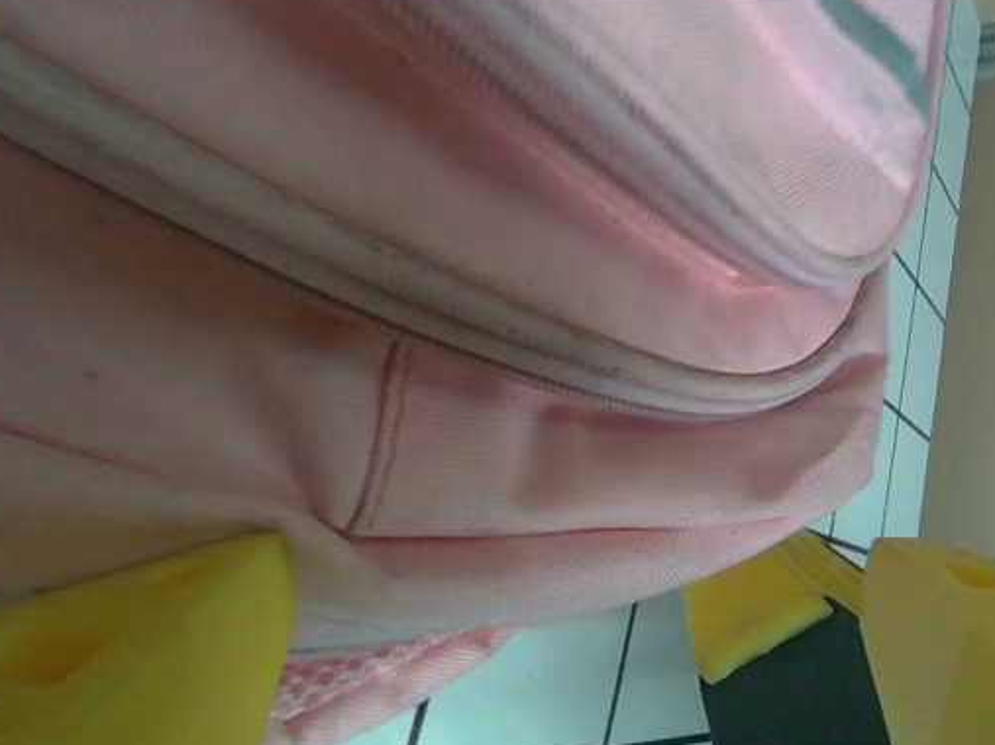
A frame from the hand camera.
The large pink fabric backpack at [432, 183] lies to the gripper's left.
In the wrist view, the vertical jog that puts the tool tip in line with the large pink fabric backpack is 3.9 cm up.
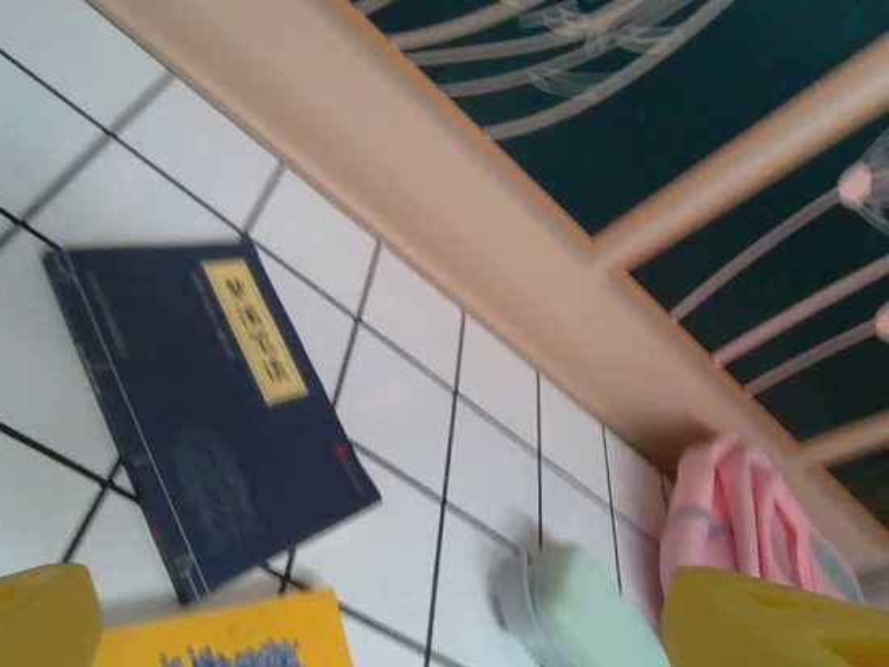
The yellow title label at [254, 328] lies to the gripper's left.
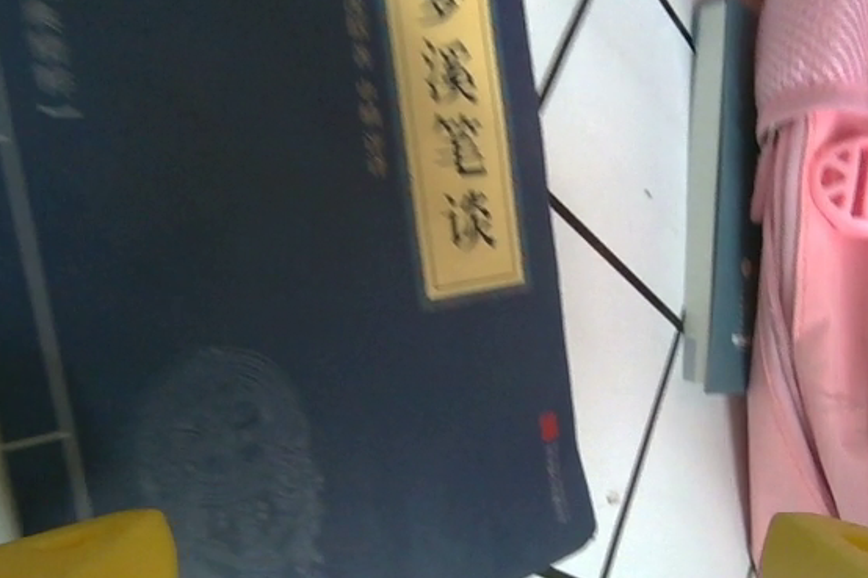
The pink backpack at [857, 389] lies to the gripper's right.
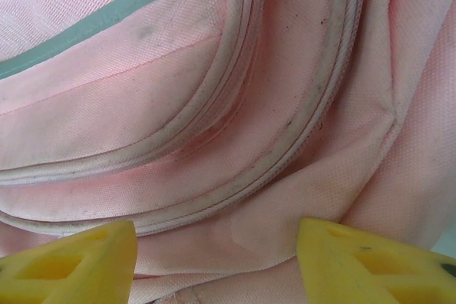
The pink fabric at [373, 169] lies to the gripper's right.
